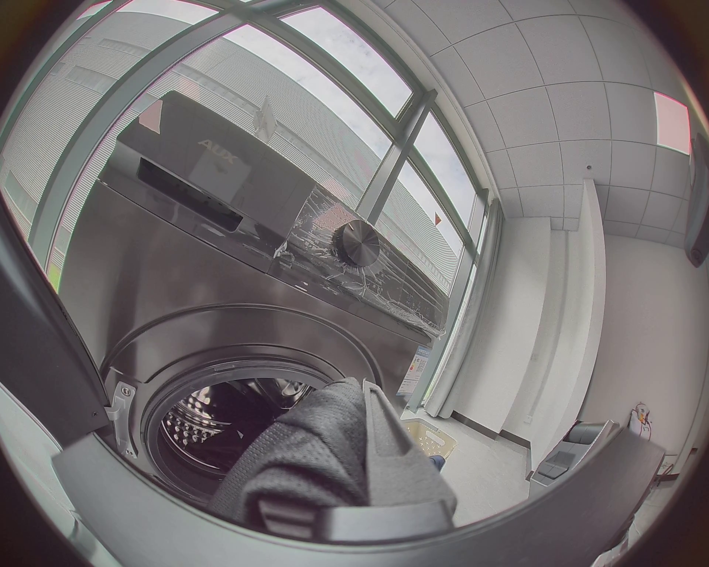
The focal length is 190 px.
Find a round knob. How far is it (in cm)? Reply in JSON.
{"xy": [355, 239], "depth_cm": 22.3}
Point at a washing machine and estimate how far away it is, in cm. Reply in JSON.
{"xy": [222, 288], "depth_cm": 16.3}
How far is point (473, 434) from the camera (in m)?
1.54
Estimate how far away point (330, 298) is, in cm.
22.9
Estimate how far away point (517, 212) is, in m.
2.16
